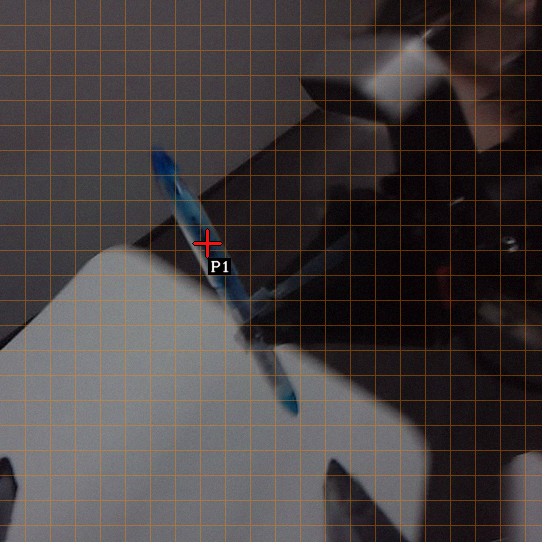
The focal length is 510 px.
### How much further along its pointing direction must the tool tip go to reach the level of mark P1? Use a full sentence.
The forward distance from the fingertips along the tool axis to mark P1 is 120 millimeters.

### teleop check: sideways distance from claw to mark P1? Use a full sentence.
Measured sideways from the fingers, the position of mark P1 is 4 millimeters to the right.

